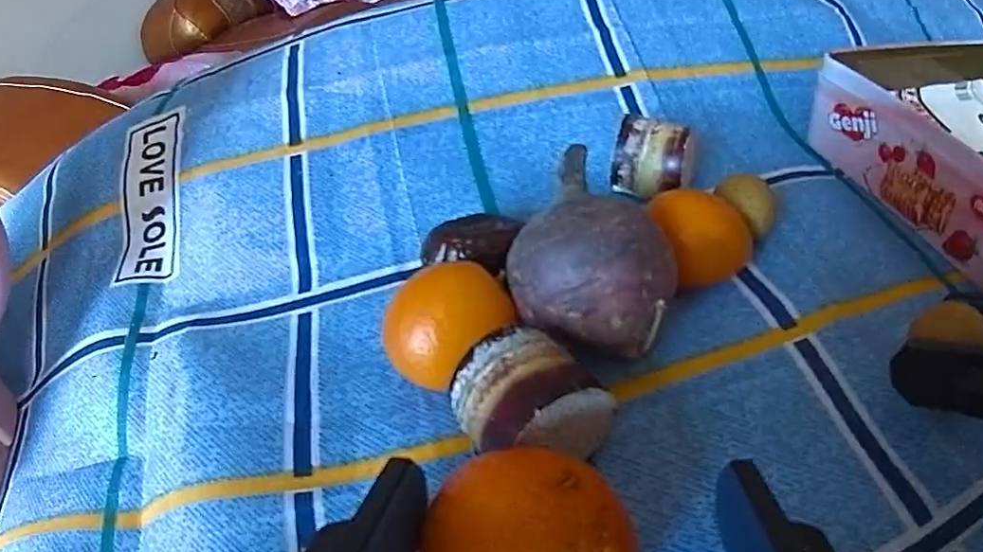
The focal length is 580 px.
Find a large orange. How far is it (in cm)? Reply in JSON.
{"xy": [709, 234], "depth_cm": 18.0}
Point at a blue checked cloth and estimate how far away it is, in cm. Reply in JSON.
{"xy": [214, 413], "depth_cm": 16.1}
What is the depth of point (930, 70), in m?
0.271
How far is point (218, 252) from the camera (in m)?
0.208
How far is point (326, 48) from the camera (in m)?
0.250
